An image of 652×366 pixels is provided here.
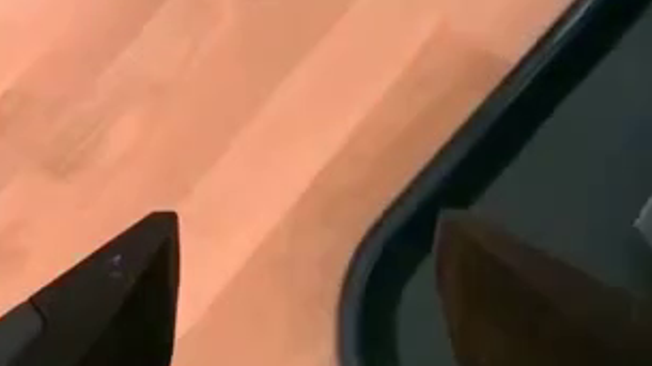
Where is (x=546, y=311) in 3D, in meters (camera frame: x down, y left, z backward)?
(0.014, -0.024, -0.081)

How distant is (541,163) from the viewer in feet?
1.006

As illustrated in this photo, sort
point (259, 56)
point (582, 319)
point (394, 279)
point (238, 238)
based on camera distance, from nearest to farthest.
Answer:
point (582, 319) → point (394, 279) → point (238, 238) → point (259, 56)

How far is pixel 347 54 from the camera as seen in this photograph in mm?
347

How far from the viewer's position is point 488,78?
12.83 inches

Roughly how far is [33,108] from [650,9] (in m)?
0.321

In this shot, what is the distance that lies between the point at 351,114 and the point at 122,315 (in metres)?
0.270

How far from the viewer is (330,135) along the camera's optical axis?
1.097 feet

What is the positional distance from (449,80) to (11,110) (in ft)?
0.809

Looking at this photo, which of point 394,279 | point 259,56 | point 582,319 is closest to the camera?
point 582,319

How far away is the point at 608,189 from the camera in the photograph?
29.8cm

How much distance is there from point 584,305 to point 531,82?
0.240 m

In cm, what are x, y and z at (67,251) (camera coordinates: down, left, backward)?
(3.5, 13.3, -34.6)

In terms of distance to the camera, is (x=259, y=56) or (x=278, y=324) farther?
(x=259, y=56)

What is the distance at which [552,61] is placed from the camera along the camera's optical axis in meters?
0.306

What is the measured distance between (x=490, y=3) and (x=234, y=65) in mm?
132

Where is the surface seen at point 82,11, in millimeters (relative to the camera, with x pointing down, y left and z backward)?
(-103, 147, -397)

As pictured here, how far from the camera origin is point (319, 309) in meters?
0.308

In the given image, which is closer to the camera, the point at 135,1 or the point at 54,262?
the point at 54,262

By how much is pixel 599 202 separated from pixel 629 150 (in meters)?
0.026

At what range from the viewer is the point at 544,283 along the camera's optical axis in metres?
0.083

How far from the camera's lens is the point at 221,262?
0.326 m
